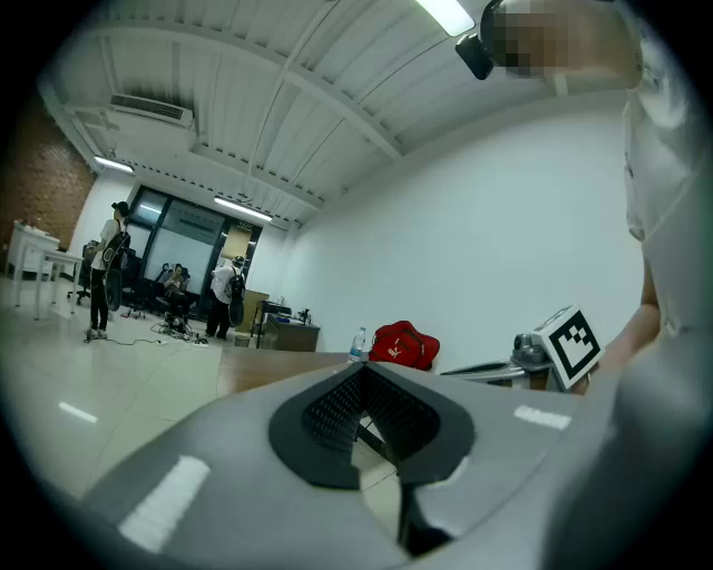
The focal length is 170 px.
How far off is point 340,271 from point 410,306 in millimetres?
977

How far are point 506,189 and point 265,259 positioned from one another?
4.21m

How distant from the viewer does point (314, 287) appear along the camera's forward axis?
2213mm

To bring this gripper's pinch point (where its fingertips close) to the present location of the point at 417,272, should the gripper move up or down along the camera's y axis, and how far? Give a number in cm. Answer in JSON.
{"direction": "up", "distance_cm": 12.8}

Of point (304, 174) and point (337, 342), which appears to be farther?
point (304, 174)

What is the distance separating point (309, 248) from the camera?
9.167 ft

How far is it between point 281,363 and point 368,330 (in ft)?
2.59

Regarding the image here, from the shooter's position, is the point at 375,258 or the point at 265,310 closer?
the point at 375,258

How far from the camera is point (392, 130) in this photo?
4.659ft

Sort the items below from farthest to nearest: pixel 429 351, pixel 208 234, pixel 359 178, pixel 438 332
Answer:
pixel 208 234, pixel 359 178, pixel 438 332, pixel 429 351

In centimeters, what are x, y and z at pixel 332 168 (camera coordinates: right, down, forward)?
(-38.7, -164.6, 213.4)

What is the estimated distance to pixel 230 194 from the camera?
9.408ft

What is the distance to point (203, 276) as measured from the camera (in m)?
2.91

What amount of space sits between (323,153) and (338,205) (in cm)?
77.9

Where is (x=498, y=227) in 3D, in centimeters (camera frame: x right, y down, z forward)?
(79.5, -31.7, 77.7)

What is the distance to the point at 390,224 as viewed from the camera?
4.811 feet

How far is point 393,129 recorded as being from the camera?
1.41 m

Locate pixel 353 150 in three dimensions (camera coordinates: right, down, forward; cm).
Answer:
(-7.3, -165.8, 179.1)

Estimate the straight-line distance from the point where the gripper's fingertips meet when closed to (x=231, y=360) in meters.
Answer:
0.70

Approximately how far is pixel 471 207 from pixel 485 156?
47.5 cm

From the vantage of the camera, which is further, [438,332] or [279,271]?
[279,271]

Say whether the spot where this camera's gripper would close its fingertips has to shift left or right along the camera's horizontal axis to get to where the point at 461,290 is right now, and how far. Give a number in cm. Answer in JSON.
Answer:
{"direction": "right", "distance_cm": 57.7}

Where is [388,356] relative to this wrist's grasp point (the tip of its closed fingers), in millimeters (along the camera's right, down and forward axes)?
(137, 321, 693)

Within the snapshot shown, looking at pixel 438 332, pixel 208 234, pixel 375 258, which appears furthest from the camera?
pixel 208 234

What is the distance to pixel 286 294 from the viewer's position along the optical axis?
3.04 metres

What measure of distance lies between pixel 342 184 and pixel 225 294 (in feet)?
8.40

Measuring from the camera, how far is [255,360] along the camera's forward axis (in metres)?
0.61
